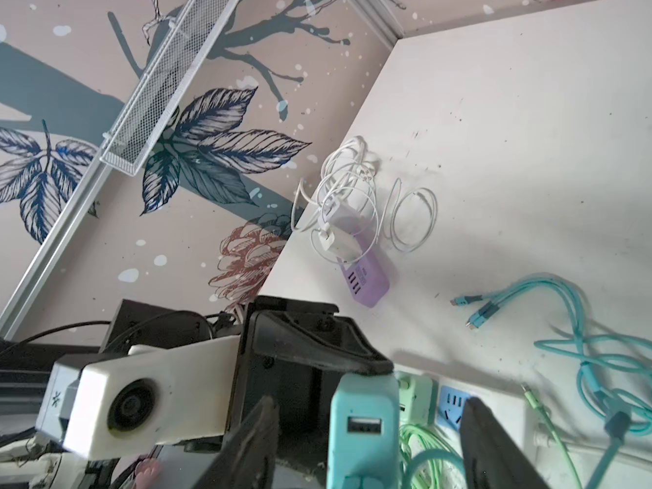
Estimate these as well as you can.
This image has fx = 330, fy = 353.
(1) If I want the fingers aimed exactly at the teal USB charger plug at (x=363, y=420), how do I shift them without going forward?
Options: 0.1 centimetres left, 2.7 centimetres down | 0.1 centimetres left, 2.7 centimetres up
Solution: 0.1 centimetres left, 2.7 centimetres down
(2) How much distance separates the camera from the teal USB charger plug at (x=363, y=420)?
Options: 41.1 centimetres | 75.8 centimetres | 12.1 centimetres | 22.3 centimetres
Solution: 12.1 centimetres
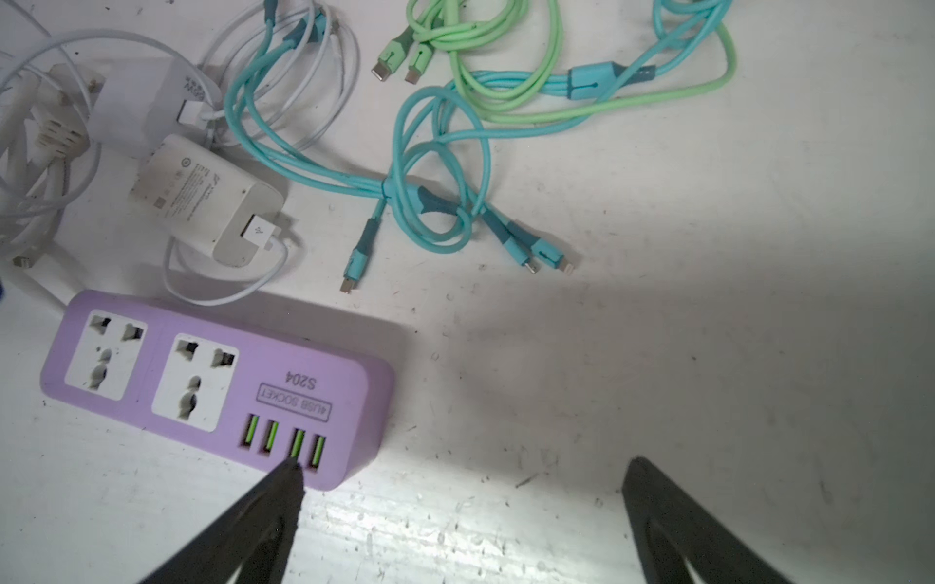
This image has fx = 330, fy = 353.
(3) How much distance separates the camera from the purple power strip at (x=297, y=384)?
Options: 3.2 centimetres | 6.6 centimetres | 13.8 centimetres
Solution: 13.8 centimetres
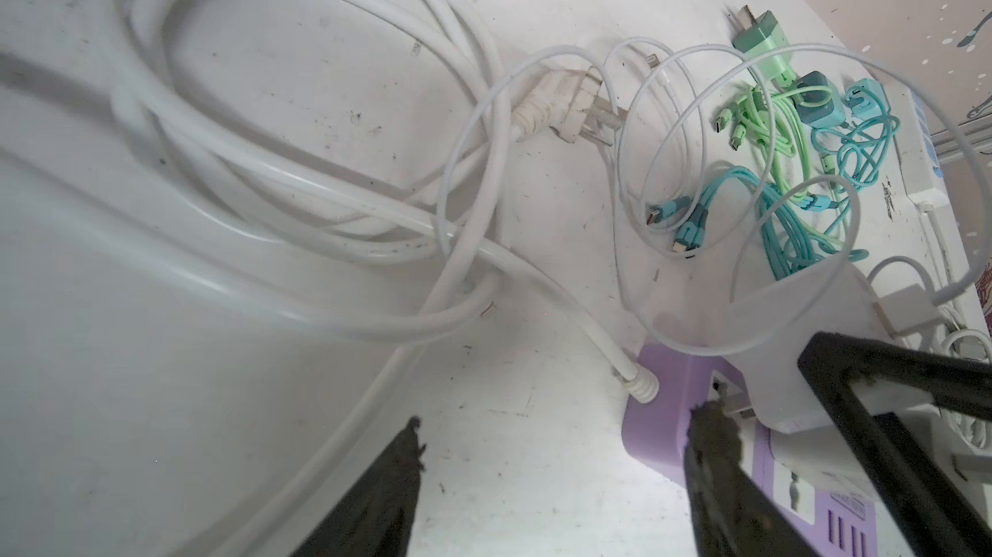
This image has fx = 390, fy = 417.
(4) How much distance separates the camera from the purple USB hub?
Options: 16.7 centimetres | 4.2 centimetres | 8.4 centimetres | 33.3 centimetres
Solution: 16.7 centimetres
